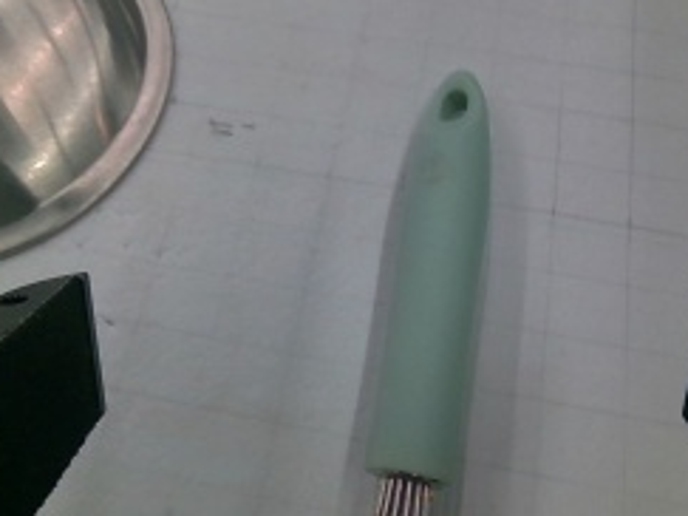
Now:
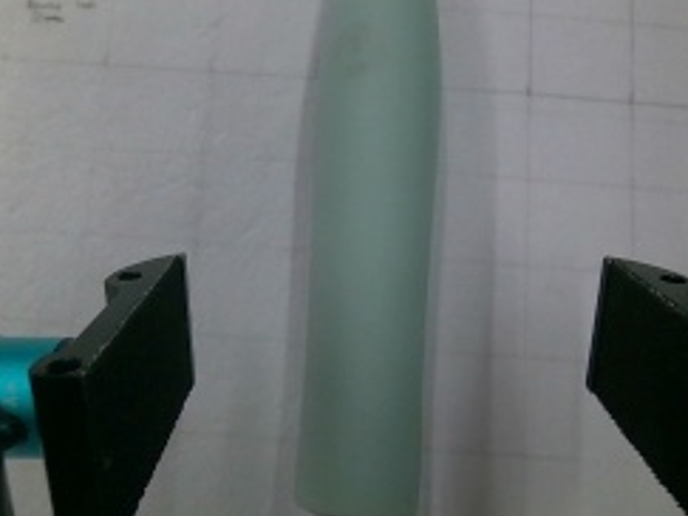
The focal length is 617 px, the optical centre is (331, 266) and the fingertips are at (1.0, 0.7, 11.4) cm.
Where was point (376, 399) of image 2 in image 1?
[429, 389]
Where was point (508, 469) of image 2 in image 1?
[523, 483]
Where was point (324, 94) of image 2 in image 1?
[408, 198]
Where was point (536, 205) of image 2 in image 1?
[555, 291]
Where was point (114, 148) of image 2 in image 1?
[255, 220]
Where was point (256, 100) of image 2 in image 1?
[358, 199]
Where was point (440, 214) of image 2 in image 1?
[483, 290]
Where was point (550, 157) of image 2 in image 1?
[567, 258]
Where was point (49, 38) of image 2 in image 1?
[221, 145]
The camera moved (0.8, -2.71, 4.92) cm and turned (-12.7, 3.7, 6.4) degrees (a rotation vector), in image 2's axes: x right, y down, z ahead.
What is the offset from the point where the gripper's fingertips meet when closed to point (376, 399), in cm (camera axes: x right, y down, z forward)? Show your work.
In image 1: (429, 389)
Lens distortion: small
Corrected for the turn = (429, 389) rotated by (12.7, -3.7, -6.4) degrees = (392, 241)
Disparity in y = 241 - 399 = -158 px
Pixels from centre = 241 - 266 = -25 px
Depth = (focal length * move down - pixels from centre * move ahead) / disparity = (617 * (-2.71) - (-25) * 4.92) / (-158) = (-1672.07 - (-123)) / (-158) = -1549.07 / (-158) = 9.8 cm
Right of the camera = (x - centre x) * depth / focal length = (376 - 331) * 9.8 / 617 = 0.7 cm
Down from the camera = (y - centre y) * depth / focal length = (399 - 266) * 9.8 / 617 = 2.1 cm
From the fingertips = (right, down, depth) - fingertips = (0.7, 2.1, 9.8) - (1.0, 0.7, 11.4) = (-0.3, 1.4, -1.6) cm
Would closing now pinch that exact spot? yes
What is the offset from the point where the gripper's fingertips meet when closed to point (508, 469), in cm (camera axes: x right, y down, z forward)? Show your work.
In image 1: (523, 483)
Lens distortion: small
Corrected for the turn = (523, 483) rotated by (12.7, -3.7, -6.4) degrees = (486, 317)
Disparity in y = 317 - 469 = -152 px
Pixels from centre = 317 - 266 = 51 px
Depth = (focal length * move down - pixels from centre * move ahead) / disparity = (617 * (-2.71) - 51 * 4.92) / (-152) = (-1672.07 - 250.92) / (-152) = -1922.99 / (-152) = 12.7 cm
Right of the camera = (x - centre x) * depth / focal length = (508 - 331) * 12.7 / 617 = 3.6 cm
Down from the camera = (y - centre y) * depth / focal length = (469 - 266) * 12.7 / 617 = 4.2 cm
From the fingertips = (right, down, depth) - fingertips = (3.6, 4.2, 12.7) - (1.0, 0.7, 11.4) = (2.6, 3.5, 1.3) cm
Would closing now pinch that exact spot? no
